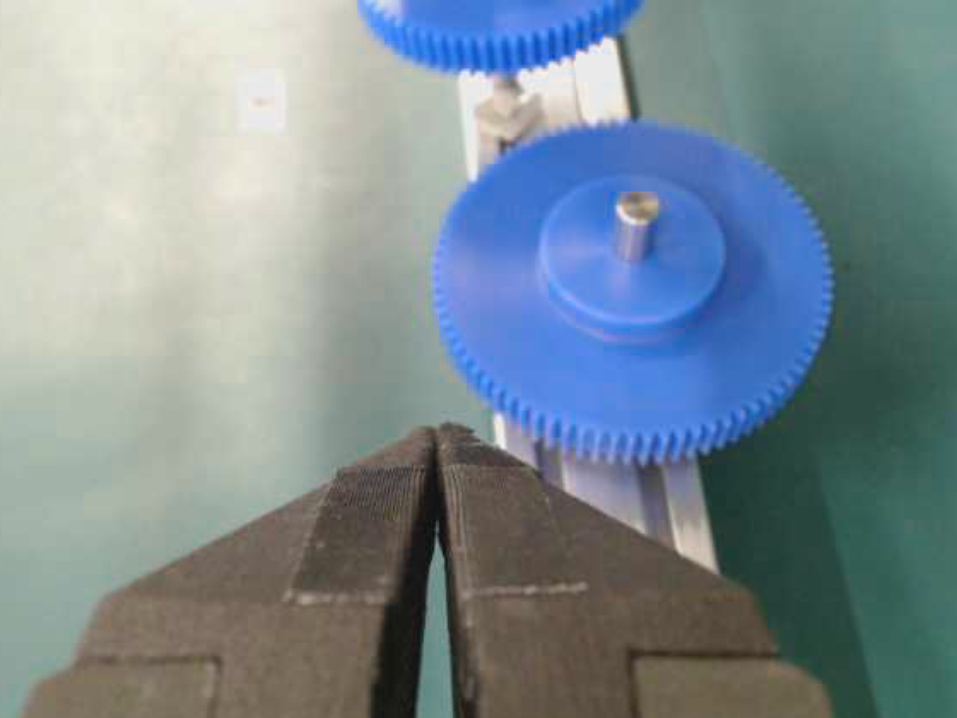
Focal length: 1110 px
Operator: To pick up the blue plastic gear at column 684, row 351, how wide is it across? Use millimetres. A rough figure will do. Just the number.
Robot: 118
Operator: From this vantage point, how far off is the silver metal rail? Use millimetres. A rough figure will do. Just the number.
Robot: 335
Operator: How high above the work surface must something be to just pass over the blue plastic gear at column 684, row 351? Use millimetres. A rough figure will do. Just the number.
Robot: 61
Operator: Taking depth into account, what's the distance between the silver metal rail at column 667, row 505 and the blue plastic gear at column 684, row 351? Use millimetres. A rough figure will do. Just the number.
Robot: 48
